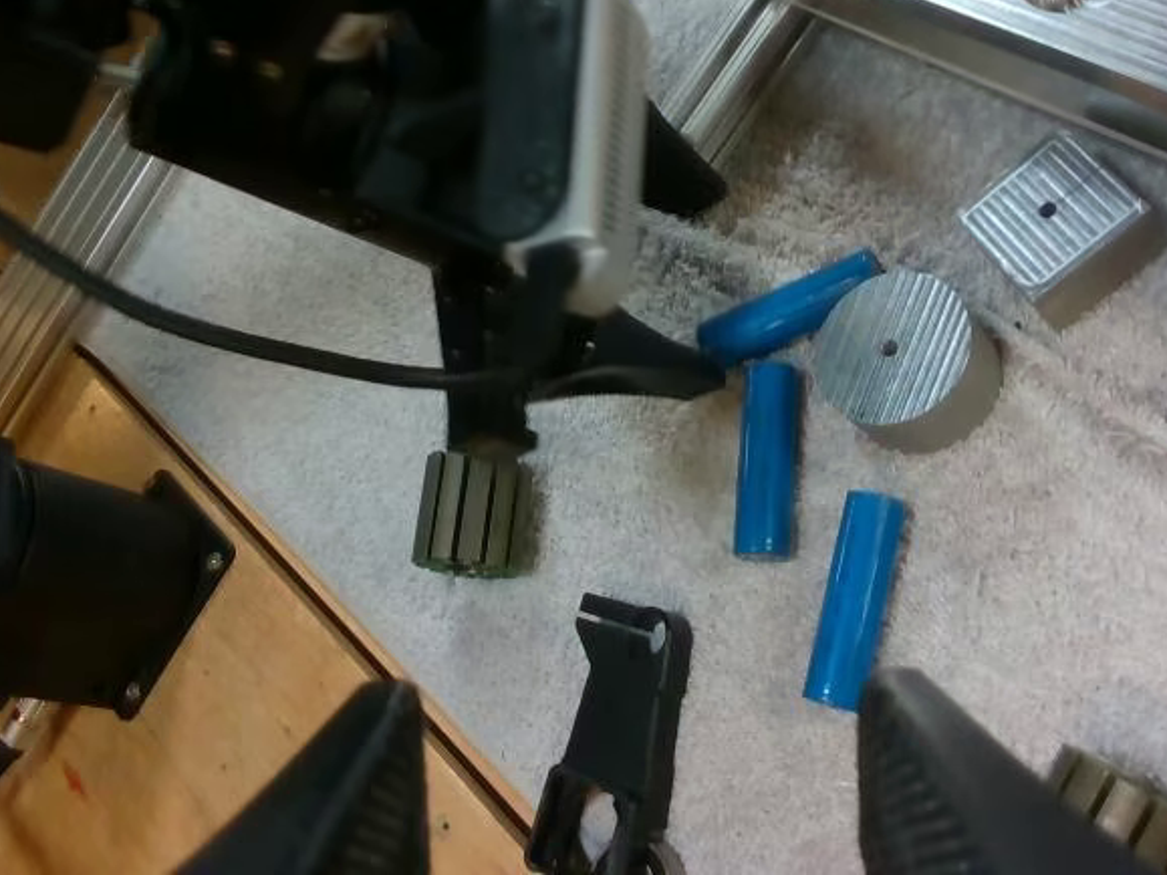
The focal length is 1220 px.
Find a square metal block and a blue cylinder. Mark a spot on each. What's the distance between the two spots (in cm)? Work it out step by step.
Square metal block: at (1063, 228), depth: about 34.4 cm
Blue cylinder: at (861, 571), depth: about 35.9 cm
Gap in the image plane: about 11.1 cm
Depth gap = 35.9 - 34.4 = 1.5 cm
Distance = sqrt(gap in the image plane^2 + depth gap^2) = sqrt(11.1^2 + 1.5^2) = 11.2 cm
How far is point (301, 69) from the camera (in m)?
0.294
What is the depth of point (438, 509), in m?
0.440
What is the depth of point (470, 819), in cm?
43.0
